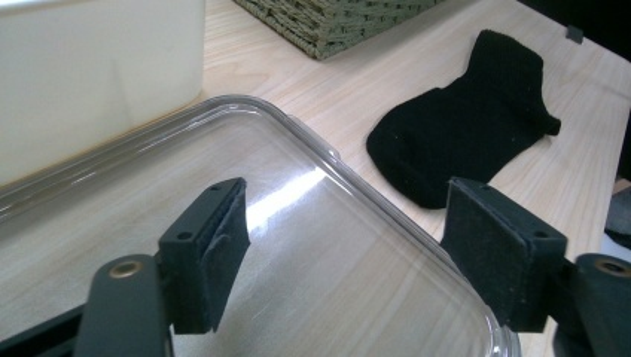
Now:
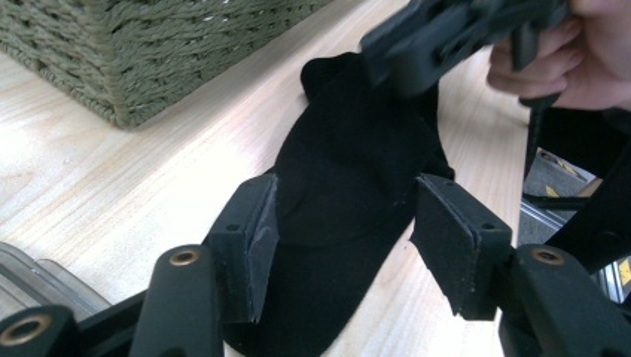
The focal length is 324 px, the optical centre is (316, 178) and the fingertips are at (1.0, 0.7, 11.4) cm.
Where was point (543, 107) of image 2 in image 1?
out of view
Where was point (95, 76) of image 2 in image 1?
[314, 17]
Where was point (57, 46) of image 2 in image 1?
out of view
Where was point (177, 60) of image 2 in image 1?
[357, 16]
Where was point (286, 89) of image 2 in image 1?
[415, 57]
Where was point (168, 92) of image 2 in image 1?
[346, 40]
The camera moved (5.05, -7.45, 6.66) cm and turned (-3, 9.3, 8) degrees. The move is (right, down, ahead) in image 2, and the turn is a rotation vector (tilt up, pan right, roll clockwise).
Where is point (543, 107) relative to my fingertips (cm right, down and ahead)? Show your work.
In image 1: out of view, so can't triangulate
Estimated depth ~ 21.2 cm
Right of the camera ~ 15.1 cm
Down from the camera ~ -4.7 cm
Offset = (right, down, depth) - fingertips = (15.1, -4.7, 21.2) - (1.0, 0.7, 11.4) = (14.1, -5.4, 9.8) cm
Is that point where the fingertips would close? no
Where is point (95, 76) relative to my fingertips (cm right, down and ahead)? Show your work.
In image 1: (314, 17)
Lens distortion: small
Corrected for the turn = (314, 17) rotated by (3, -9.3, -8) degrees = (235, -3)
Disparity in x = 235 - 95 = 140 px
Pixels from centre = 235 - 316 = -81 px
Depth = (focal length * move right - pixels from centre * move ahead) / disparity = (324 * 5.05 - (-81) * 6.66) / 140 = (1636.2 - (-539.46)) / 140 = 2175.66 / 140 = 15.5 cm
Right of the camera = (x - centre x) * depth / focal length = (95 - 316) * 15.5 / 324 = -10.6 cm
Down from the camera = (y - centre y) * depth / focal length = (76 - 178) * 15.5 / 324 = -4.9 cm
Offset = (right, down, depth) - fingertips = (-10.6, -4.9, 15.5) - (1.0, 0.7, 11.4) = (-11.6, -5.6, 4.1) cm
Is that point where the fingertips would close? no
